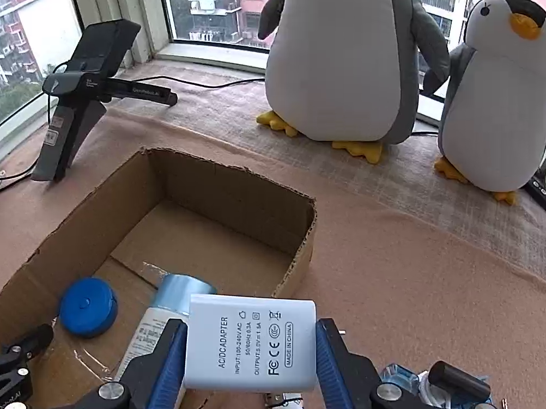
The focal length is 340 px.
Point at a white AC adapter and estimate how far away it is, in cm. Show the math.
Pixel: (258, 345)
Opposite edges: (249, 391), (253, 297)
Size in the image = √((253 − 249)² + (391 − 297)²) = 94 px
Physical size ≈ 3.3 cm
Distance from the camera = focal length × physical size / size in the image = 340 × 3.3 / 94 = 11.9 cm
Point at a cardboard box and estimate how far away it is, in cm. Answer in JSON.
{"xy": [170, 212], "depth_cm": 30.5}
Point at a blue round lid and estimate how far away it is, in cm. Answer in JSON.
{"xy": [88, 305], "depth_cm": 24.0}
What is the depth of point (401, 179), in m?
0.32
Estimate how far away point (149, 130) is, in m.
0.40
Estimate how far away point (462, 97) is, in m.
0.26
